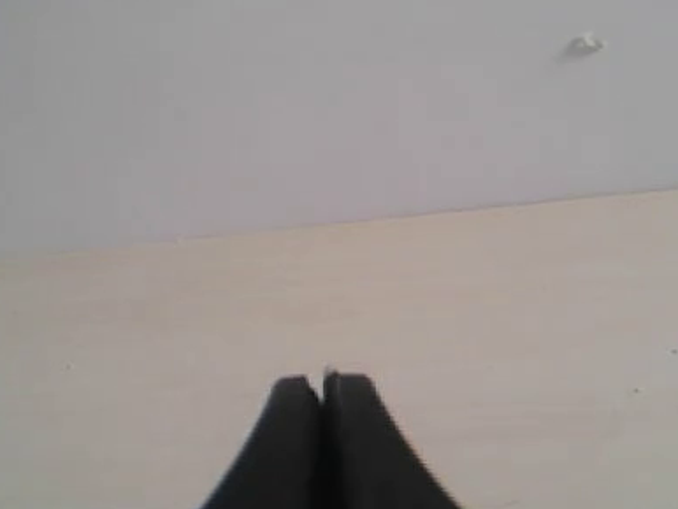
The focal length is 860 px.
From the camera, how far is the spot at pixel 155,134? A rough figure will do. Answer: 64cm.
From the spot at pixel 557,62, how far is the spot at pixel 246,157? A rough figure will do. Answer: 24cm.
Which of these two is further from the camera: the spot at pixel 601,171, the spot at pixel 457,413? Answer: The spot at pixel 601,171.
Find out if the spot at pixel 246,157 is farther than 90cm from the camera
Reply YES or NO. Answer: NO.
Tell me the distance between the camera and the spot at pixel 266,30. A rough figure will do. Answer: 60cm.
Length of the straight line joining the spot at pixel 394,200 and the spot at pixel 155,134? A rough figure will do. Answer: 19cm.
